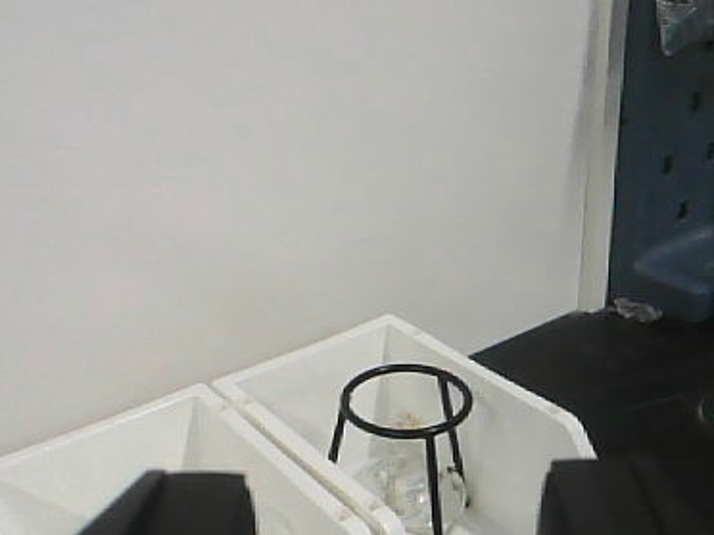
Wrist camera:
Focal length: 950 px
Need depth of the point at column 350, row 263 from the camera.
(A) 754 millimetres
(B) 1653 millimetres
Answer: A
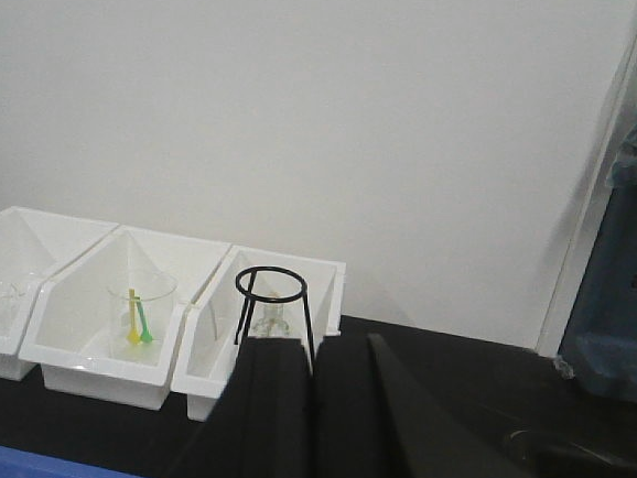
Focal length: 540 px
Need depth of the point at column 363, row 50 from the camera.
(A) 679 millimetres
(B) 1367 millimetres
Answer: A
